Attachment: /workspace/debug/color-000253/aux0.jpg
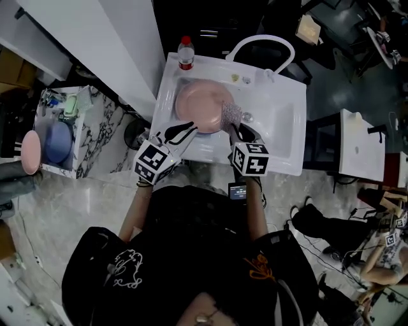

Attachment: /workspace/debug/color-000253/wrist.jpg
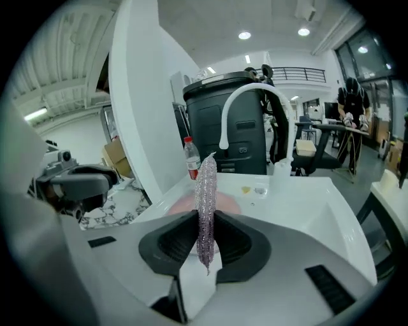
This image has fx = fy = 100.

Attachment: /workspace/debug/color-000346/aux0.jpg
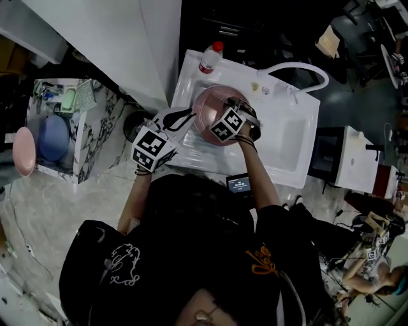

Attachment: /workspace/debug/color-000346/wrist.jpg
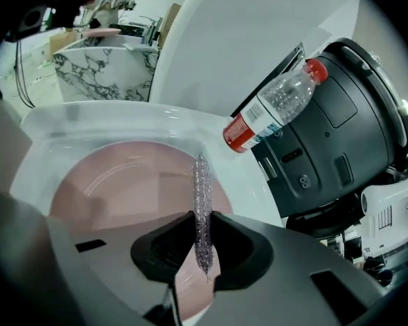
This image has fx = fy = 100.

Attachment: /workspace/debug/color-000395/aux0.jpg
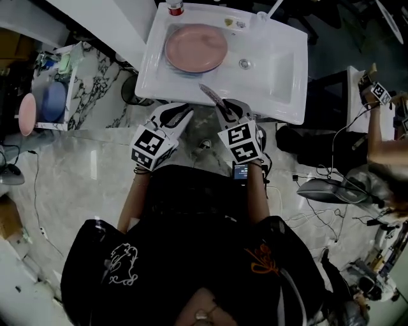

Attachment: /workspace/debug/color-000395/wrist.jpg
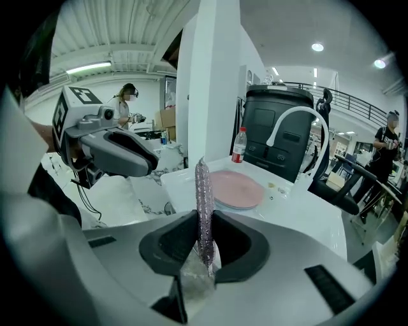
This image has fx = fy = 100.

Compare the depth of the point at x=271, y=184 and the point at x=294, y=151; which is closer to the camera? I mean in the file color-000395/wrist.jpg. The point at x=271, y=184.
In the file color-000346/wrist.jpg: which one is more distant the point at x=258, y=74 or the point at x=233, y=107 The point at x=233, y=107.
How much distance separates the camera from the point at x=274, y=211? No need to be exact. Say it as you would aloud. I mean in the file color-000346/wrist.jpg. Eight inches.
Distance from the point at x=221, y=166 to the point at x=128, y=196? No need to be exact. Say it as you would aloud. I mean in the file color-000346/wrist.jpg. Seven inches.
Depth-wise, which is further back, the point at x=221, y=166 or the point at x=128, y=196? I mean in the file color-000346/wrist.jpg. The point at x=221, y=166.
